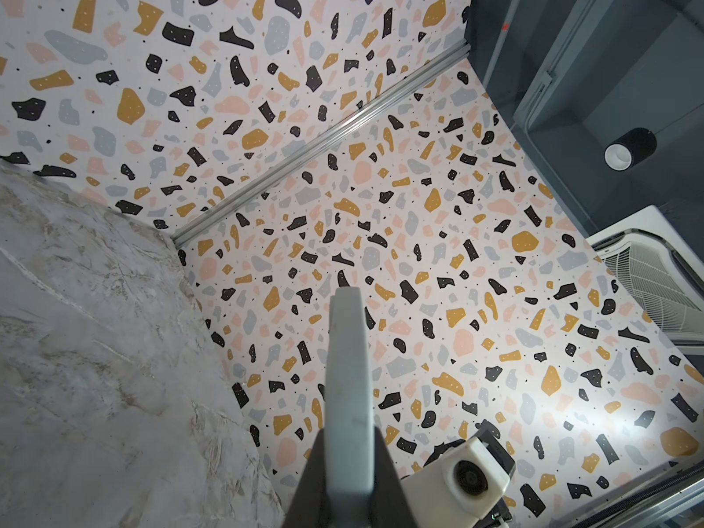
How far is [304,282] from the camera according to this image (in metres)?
0.800

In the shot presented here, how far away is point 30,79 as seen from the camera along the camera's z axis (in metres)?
0.420

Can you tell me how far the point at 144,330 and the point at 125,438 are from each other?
7.30 inches

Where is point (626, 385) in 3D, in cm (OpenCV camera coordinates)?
(62.6, 25.9, 67.7)

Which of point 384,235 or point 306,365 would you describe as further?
point 384,235

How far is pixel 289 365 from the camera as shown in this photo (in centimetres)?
75.5

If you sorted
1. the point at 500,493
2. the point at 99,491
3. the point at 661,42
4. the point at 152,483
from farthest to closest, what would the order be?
the point at 661,42 → the point at 152,483 → the point at 99,491 → the point at 500,493

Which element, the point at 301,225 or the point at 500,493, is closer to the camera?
the point at 500,493

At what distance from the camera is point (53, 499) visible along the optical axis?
28.8 centimetres

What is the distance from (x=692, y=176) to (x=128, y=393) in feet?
11.087

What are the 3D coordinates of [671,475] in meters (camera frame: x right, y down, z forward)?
(0.658, 0.406, 0.603)

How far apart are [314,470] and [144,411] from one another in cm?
50.6

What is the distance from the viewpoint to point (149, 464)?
401mm

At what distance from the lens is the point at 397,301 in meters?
0.775

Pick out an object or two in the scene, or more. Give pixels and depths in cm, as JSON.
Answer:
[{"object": "round lamp", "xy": [631, 149], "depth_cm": 168.0}, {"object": "white air vent", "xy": [669, 292], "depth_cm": 196.2}]

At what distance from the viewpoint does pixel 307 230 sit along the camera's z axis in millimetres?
828

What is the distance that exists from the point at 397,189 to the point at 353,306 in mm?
777

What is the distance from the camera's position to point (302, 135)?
803mm
